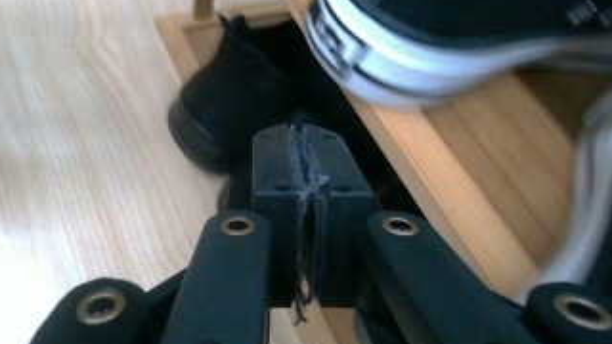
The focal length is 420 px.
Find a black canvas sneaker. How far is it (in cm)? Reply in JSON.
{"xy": [456, 0], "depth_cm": 13.5}
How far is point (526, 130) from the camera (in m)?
0.173
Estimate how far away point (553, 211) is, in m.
0.151
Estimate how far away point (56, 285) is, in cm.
27.7
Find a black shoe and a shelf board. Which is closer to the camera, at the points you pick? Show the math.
Black shoe: at (236, 100), depth ≈ 27.5 cm
Shelf board: at (479, 151), depth ≈ 16.2 cm
Comparison: 16.2 < 27.5
Answer: shelf board
